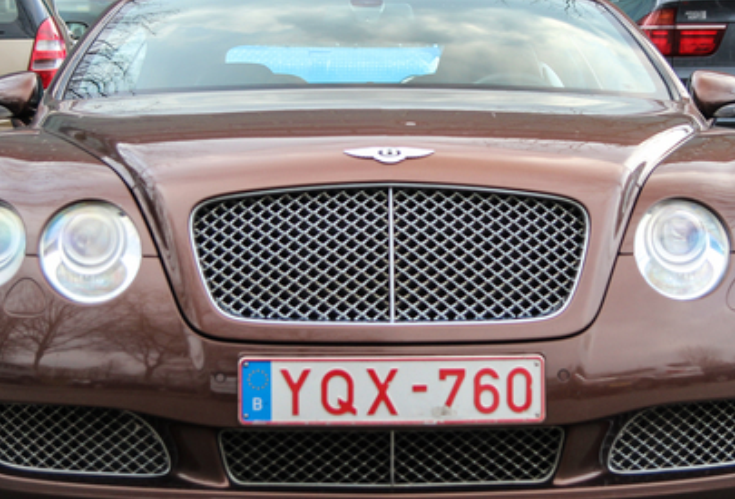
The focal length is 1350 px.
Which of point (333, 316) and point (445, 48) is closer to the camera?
point (333, 316)

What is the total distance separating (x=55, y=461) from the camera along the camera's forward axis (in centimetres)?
259

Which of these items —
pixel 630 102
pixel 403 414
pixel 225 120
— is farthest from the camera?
pixel 630 102

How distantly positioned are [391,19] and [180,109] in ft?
3.32

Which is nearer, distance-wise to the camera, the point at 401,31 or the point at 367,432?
the point at 367,432

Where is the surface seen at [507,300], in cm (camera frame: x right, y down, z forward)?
(27, 10, 256)

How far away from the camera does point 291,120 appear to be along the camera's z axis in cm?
293

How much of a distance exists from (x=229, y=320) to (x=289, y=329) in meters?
0.11

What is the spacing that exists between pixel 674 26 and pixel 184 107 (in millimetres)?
4331

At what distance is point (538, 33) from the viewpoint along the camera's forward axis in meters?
4.00

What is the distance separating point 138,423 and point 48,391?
0.18 metres

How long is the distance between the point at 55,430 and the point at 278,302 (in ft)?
1.63

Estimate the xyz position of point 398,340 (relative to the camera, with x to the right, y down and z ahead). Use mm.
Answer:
(57, 168, 2495)

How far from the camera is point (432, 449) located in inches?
100

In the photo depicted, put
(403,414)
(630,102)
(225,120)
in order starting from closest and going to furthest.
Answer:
(403,414) < (225,120) < (630,102)

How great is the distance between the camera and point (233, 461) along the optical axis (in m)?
2.55

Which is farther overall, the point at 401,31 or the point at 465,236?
the point at 401,31

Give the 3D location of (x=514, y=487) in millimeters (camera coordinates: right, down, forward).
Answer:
(278, 450, 2546)

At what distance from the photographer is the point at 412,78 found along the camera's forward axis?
369 centimetres

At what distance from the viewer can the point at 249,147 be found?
8.92 feet

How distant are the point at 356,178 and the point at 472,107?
26.7 inches

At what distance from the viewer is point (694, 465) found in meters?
2.61

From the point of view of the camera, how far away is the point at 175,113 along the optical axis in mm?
3166
